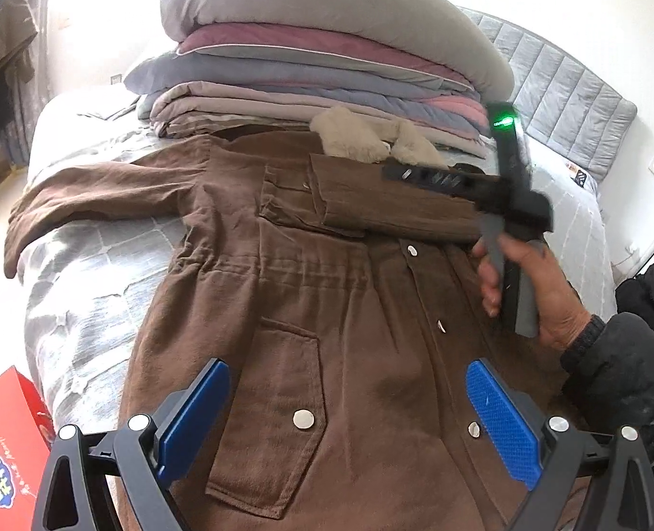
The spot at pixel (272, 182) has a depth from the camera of 15.2 inches.
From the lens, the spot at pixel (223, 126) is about 18.7 inches away.
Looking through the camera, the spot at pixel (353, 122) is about 19.0 inches away.
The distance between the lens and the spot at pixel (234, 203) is 12.6 inches.
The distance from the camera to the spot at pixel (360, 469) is 6.2 inches.
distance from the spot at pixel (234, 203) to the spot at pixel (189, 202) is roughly 2.1 inches
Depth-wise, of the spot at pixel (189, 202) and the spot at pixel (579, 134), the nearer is the spot at pixel (189, 202).
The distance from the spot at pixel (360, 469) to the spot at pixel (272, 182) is 13.7 inches.
